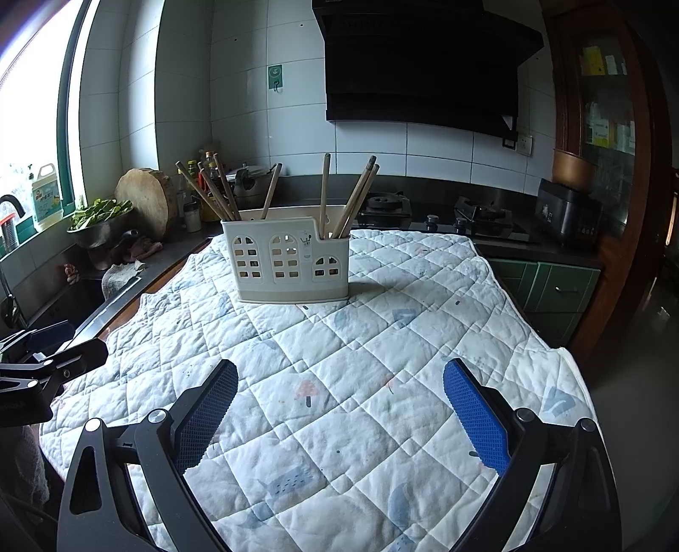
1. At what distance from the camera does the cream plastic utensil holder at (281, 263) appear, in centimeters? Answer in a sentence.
The camera sees the cream plastic utensil holder at (281, 263) at a depth of 39.4 centimeters.
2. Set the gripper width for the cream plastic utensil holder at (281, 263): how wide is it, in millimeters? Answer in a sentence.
The real-world width of the cream plastic utensil holder at (281, 263) is close to 189 millimeters.
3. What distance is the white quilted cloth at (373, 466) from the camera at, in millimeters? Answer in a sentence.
In camera coordinates, the white quilted cloth at (373, 466) has a depth of 197 millimeters.
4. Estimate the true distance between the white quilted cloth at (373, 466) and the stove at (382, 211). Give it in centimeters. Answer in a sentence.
The white quilted cloth at (373, 466) and the stove at (382, 211) sit about 86.9 centimeters from each other.
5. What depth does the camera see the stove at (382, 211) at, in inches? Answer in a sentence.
Measured from the camera, the stove at (382, 211) is 36.6 inches away.
